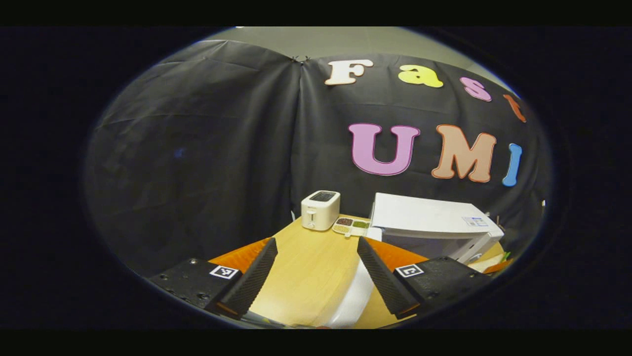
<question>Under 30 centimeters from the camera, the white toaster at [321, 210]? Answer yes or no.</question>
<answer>no</answer>
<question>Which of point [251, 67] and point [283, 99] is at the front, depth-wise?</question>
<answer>point [251, 67]</answer>
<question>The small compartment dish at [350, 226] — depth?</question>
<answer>69.2 centimeters</answer>
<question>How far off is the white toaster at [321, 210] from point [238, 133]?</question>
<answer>48.5 centimeters</answer>
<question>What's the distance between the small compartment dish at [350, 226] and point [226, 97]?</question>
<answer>83.5 centimeters</answer>
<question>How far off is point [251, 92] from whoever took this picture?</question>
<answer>55.6 centimeters</answer>
